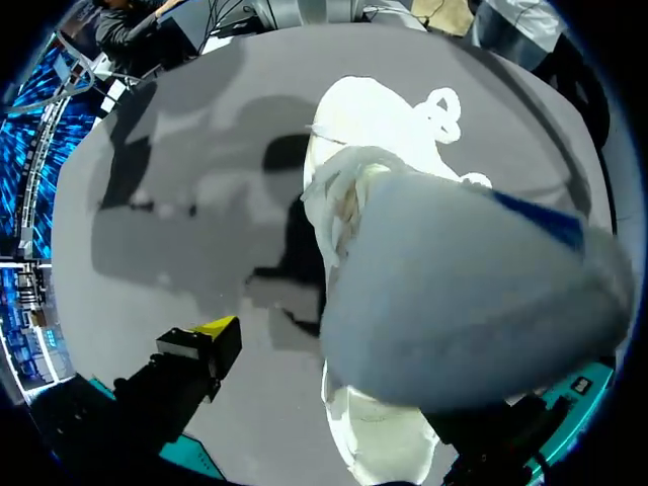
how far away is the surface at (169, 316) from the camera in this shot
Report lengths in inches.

Approximately 7 in.

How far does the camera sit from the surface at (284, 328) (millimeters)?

Estimated at 174 mm.

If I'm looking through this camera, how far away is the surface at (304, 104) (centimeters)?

18 cm or so.

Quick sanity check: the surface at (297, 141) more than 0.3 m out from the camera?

No

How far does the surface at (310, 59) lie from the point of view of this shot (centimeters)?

The depth is 18 cm.

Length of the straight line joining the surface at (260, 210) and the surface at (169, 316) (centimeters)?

roughly 16 cm

